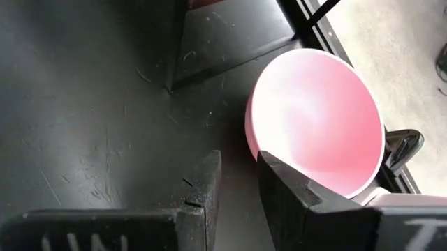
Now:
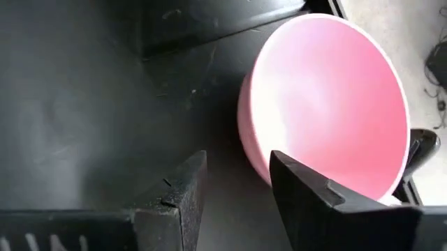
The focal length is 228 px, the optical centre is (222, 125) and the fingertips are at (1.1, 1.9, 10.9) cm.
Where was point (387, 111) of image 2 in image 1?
[367, 118]
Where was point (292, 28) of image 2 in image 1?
[284, 60]
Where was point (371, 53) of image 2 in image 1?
[349, 74]
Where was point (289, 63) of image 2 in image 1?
[284, 86]
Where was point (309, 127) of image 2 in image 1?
[306, 134]
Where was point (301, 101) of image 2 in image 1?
[297, 113]
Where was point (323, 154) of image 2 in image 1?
[319, 155]
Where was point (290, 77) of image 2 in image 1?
[286, 96]
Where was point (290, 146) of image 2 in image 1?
[292, 150]
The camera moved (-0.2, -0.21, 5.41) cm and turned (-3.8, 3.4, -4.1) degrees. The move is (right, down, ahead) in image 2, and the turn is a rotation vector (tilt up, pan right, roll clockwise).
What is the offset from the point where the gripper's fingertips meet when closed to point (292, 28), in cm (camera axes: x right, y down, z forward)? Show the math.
Match in image 1: (284, 60)
Lens distortion: small
Corrected for the turn = (284, 60) rotated by (3.8, -3.4, 4.1) degrees = (276, 49)
Parallax in y = 49 - 28 = 21 px
Pixels from centre = 49 - 125 = -76 px
Depth = (focal length * move down - pixels from centre * move ahead) / parallax = (228 * (-0.21) - (-76) * 5.41) / 21 = (-47.88 - (-411.16)) / 21 = 363.28 / 21 = 17.3 cm
Right of the camera ~ 5.4 cm
Down from the camera ~ -7.5 cm
From the fingertips = (right, down, depth) - fingertips = (5.4, -7.5, 17.3) - (1.1, 1.9, 10.9) = (4.3, -9.4, 6.4) cm
If I closed now, would that point be between the fingertips? no
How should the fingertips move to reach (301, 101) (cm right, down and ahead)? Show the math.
Match in image 1: (297, 113)
Lens distortion: small
Corrected for the turn = (297, 113) rotated by (3.8, -3.4, 4.1) degrees = (284, 103)
Parallax in x = 284 - 301 = -17 px
Pixels from centre = 284 - 222 = 62 px
Depth = (focal length * move right - pixels from centre * move ahead) / parallax = (228 * (-0.2) - 62 * 5.41) / (-17) = (-45.6 - 335.42) / (-17) = -381.02 / (-17) = 22.4 cm
Right of the camera = (x - centre x) * depth / focal length = (301 - 222) * 22.4 / 228 = 7.8 cm
Down from the camera = (y - centre y) * depth / focal length = (101 - 125) * 22.4 / 228 = -2.4 cm
From the fingertips = (right, down, depth) - fingertips = (7.8, -2.4, 22.4) - (1.1, 1.9, 10.9) = (6.7, -4.3, 11.5) cm
If I closed now, would that point be between the fingertips? no
